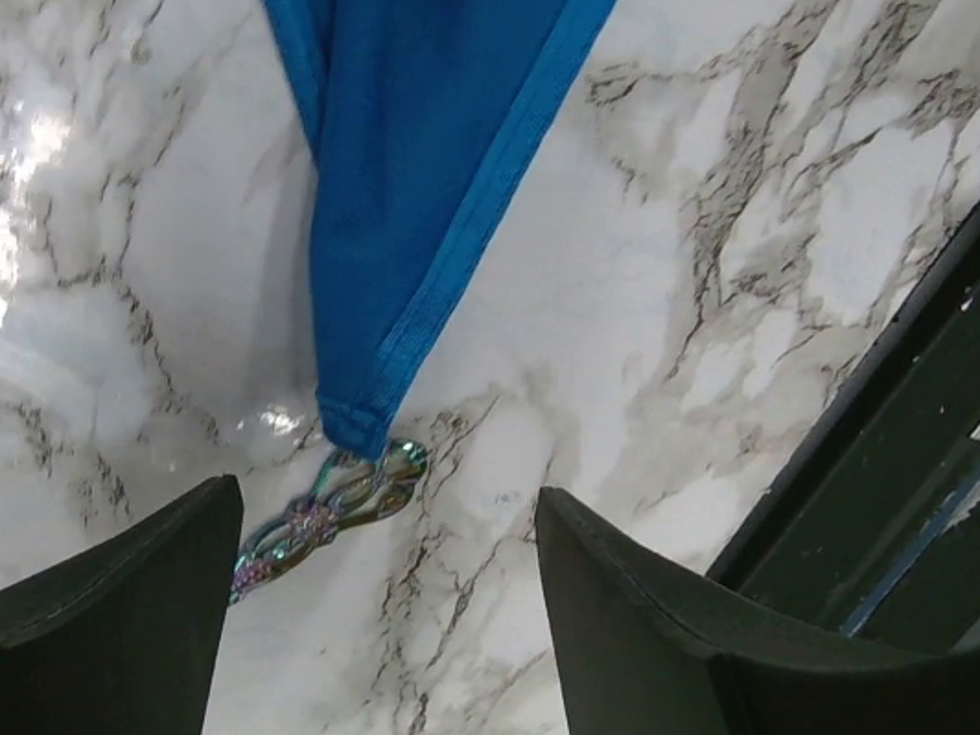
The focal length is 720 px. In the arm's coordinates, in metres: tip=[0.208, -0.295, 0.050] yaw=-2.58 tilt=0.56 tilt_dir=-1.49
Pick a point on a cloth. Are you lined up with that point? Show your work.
Cloth: at (433, 72)
Spot straight below the gripper: (355, 454)
Error right in the picture: about 0.019 m
Error up in the picture: about 0.083 m
Picture right, in the arm's axes = (cos(yaw), sin(yaw)) = (cos(-2.58), sin(-2.58)) = (-0.846, -0.533)
Picture up, in the arm's axes = (-sin(yaw), cos(yaw)) = (0.533, -0.846)
Move = error right * picture right + error up * picture up = 0.019 * (-0.846, -0.533) + 0.083 * (0.533, -0.846) = (0.028, -0.080) m
New position = tip + move = (0.208, -0.295) + (0.028, -0.080) = (0.236, -0.375) m
Distance to move = sqrt(0.028^2 + (-0.080)^2) = 0.085 m
Lined up (within 0.02 m)? 0.085 >= 0.02, so no
